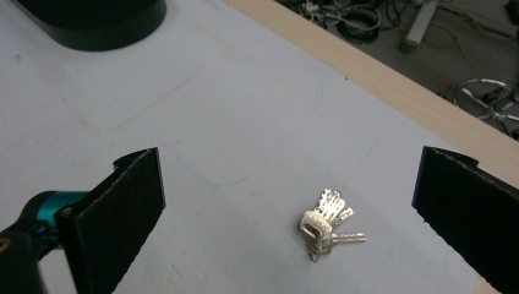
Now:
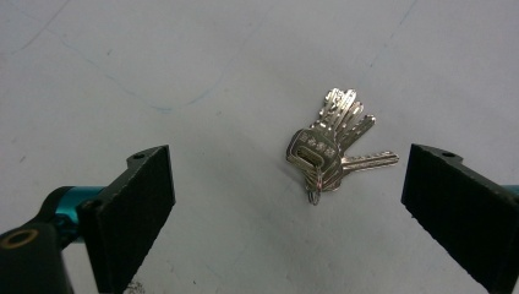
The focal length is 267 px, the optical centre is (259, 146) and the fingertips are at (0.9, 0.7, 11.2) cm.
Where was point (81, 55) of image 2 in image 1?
[158, 139]
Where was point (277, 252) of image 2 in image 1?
out of view
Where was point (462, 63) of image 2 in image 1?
[401, 184]
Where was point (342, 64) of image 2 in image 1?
[332, 174]
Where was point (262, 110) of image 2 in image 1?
[281, 195]
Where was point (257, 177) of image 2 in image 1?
[275, 240]
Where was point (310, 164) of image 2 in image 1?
[312, 235]
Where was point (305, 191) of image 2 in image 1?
[307, 253]
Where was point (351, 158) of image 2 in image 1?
[338, 234]
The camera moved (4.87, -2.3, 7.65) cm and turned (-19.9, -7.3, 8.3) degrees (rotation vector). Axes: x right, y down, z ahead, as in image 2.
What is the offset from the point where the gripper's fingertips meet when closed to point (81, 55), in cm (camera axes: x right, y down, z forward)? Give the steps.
In image 1: (158, 139)
Lens distortion: small
Without the rotation = (158, 139) rotated by (19.9, 7.3, -8.3) degrees = (184, 57)
Parallax in x = 184 - 81 = 103 px
Pixels from centre = 184 - 259 = -75 px
Depth = (focal length · move right - pixels from centre · move ahead) / parallax = (267 · 4.87 - (-75) · 7.65) / 103 = (1300.29 - (-573.75)) / 103 = 1874.04 / 103 = 18.2 cm
Right of the camera ≈ -12.3 cm
Down from the camera ≈ -6.3 cm
From the fingertips = (right, down, depth) - fingertips = (-12.3, -6.3, 18.2) - (0.9, 0.7, 11.2) = (-13.2, -7.0, 7.0) cm
Would the fingertips close on that exact spot? no
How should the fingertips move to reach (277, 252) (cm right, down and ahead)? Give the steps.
In image 1: out of view, so can't triangulate
Depth by eye ≈ 14.4 cm
Right of the camera = (x - centre x) · depth / focal length = (277 - 259) · 14.4 / 267 = 1.0 cm
Down from the camera = (y - centre y) · depth / focal length = (252 - 146) · 14.4 / 267 = 5.7 cm
From the fingertips = (right, down, depth) - fingertips = (1.0, 5.7, 14.4) - (0.9, 0.7, 11.2) = (0.1, 5.0, 3.2) cm
Would the fingertips close on that exact spot? no
